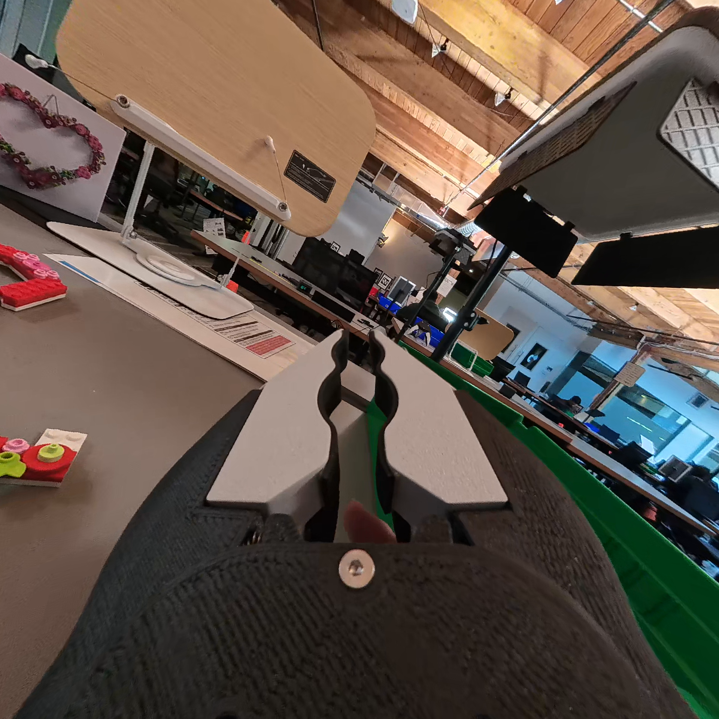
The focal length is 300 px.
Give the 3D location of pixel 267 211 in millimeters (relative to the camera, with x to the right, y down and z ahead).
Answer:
(-129, -207, 422)

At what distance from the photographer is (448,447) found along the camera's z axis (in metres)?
0.08

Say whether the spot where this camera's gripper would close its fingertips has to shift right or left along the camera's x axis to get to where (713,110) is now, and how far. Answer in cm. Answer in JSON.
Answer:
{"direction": "right", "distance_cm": 26.4}

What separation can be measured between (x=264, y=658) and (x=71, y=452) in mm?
157

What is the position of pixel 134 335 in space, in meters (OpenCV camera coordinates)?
(-0.197, -0.021, 0.265)

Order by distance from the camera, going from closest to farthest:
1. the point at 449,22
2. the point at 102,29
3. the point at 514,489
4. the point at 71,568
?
the point at 514,489 < the point at 71,568 < the point at 102,29 < the point at 449,22

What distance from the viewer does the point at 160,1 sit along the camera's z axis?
1.129 feet

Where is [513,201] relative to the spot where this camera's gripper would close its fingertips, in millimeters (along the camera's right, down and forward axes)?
(247, -240, 331)

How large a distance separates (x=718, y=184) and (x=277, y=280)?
153.6 centimetres

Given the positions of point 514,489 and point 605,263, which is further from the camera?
point 605,263

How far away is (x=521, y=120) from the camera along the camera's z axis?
3.63m

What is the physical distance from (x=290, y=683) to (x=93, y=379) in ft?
0.76

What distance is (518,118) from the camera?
363.2cm

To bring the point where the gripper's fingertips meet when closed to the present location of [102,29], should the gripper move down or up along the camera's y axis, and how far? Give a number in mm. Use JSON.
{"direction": "up", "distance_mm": 346}

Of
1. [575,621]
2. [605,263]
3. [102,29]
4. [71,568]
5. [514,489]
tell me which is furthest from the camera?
[605,263]

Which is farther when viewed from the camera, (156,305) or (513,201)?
(513,201)

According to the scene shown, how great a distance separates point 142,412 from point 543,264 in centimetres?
58.9

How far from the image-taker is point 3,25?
4.58 m

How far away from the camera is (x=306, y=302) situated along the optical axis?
1.61 meters

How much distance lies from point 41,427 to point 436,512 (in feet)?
0.65

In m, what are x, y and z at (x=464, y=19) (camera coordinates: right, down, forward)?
(0.895, -2.896, 2.571)

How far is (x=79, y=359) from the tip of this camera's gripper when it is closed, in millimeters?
199

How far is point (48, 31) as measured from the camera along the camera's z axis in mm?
4907

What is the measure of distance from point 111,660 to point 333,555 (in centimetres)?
3.2

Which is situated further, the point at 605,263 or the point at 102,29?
the point at 605,263

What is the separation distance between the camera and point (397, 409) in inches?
3.50

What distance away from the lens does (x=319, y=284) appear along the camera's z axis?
2816mm
